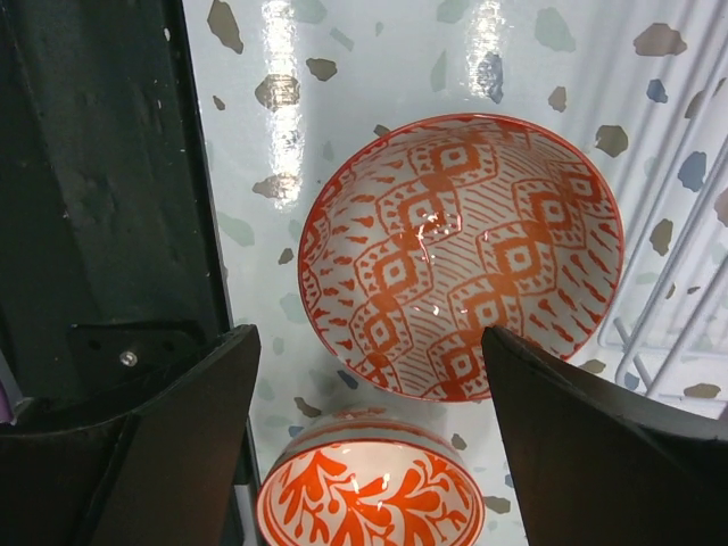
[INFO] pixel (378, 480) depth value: 27 cm
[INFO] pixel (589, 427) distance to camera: 7 cm
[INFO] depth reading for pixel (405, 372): 20 cm
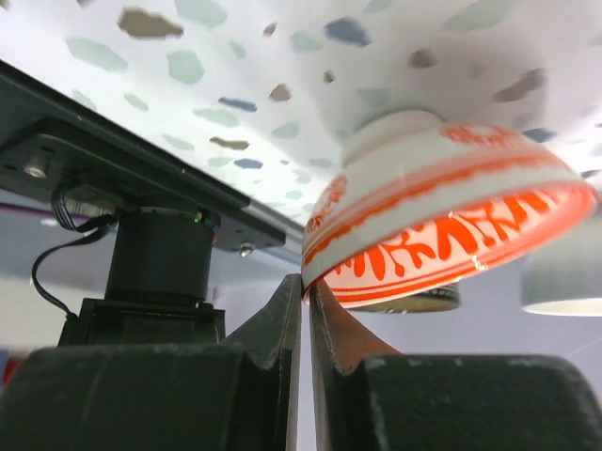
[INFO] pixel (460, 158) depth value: 10 cm
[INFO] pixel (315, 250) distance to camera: 12 cm
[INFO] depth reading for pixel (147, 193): 23 cm
